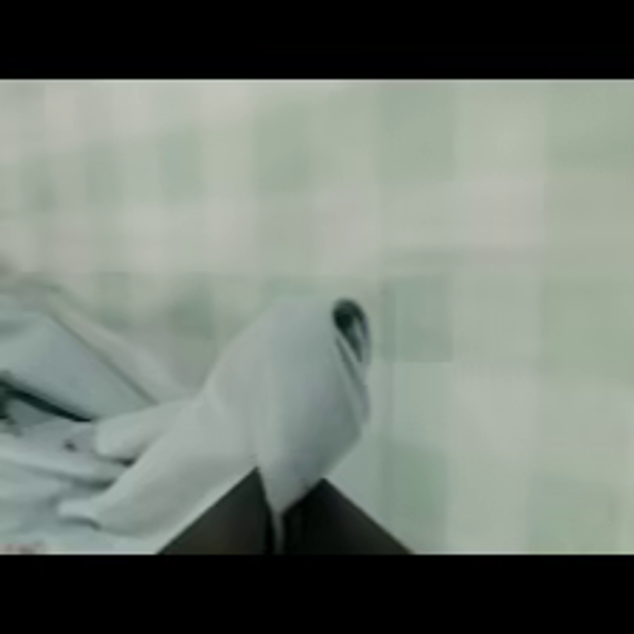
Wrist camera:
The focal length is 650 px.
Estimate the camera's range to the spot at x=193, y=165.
40.3 centimeters
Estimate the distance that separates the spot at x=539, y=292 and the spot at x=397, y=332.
7.4 centimeters
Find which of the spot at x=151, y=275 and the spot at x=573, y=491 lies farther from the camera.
The spot at x=151, y=275
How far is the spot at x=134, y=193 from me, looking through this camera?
44.3 centimeters
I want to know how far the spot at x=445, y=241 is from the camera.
31.3 centimeters
